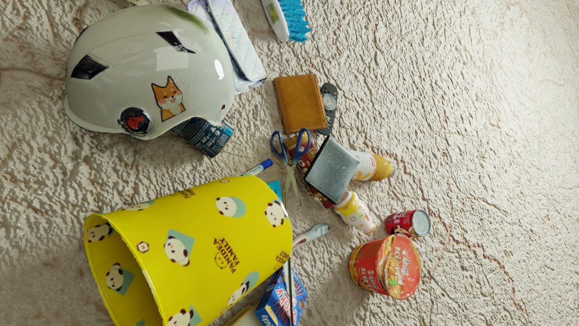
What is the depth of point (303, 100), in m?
0.921
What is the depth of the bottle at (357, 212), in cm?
95.2
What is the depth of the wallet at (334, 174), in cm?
88.9
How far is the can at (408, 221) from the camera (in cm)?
101.5
